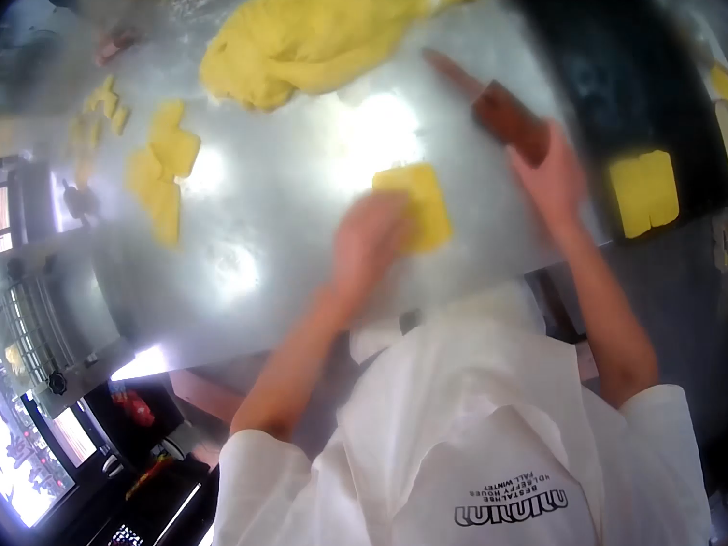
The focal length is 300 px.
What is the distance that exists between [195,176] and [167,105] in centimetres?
20.1

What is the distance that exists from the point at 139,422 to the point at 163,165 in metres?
2.899

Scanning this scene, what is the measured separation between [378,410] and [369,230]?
0.651 feet

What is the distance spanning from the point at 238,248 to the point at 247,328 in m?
0.193

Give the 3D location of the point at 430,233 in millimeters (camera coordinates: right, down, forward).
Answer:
(102, -61, 447)

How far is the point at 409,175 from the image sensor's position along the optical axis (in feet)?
1.376

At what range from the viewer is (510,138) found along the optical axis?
0.345m

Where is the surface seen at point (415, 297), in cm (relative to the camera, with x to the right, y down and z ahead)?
(8.2, 3.9, 47.2)

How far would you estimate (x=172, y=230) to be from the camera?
0.548 meters

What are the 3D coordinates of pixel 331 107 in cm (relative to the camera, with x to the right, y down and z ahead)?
(-5.5, -26.7, 42.7)

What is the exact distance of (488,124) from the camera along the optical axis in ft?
1.156

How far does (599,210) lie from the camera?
1.204ft

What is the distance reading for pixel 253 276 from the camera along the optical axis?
21.50 inches

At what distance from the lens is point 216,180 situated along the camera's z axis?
512 millimetres

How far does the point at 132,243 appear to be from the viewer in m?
0.561

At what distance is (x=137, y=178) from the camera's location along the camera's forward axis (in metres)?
0.515
